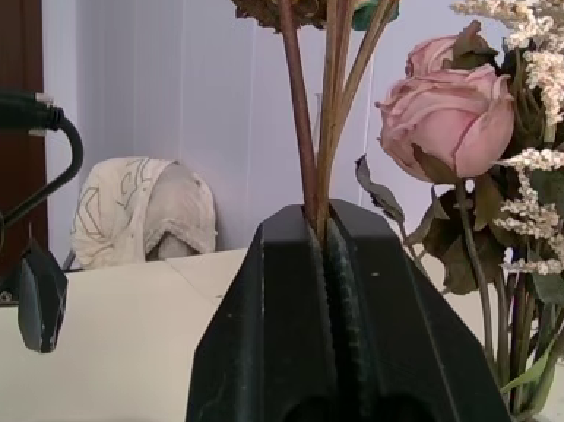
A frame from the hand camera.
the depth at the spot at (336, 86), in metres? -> Looks like 0.099 metres.
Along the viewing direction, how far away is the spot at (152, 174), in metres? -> 1.130 metres from the camera.
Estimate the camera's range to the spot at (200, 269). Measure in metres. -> It's about 0.749 metres away.
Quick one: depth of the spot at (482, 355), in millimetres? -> Depth: 64 millimetres.
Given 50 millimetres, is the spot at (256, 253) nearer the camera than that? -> No
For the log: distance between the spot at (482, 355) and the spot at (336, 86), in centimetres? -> About 5.3 centimetres.
